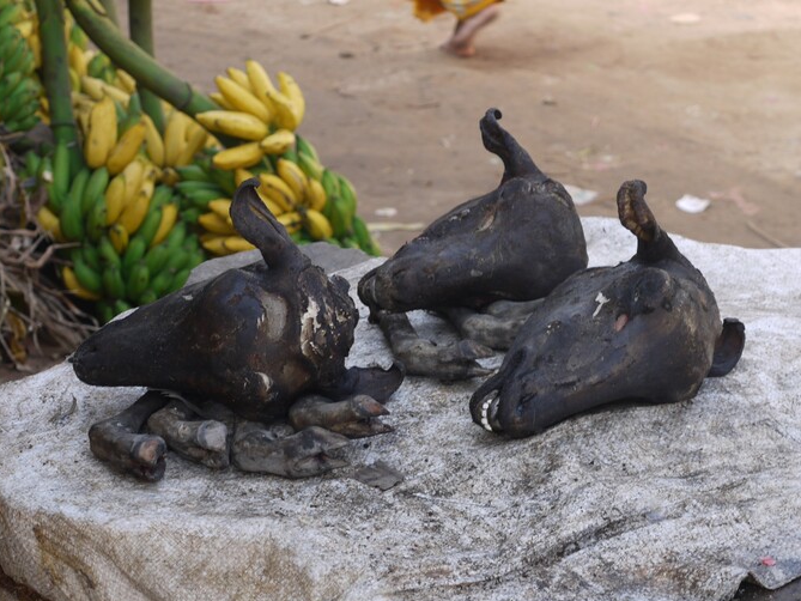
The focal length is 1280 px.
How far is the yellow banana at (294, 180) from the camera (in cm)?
443.4
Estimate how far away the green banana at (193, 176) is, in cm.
465.6
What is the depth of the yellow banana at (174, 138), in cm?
464.8
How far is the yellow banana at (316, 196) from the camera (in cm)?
447.3
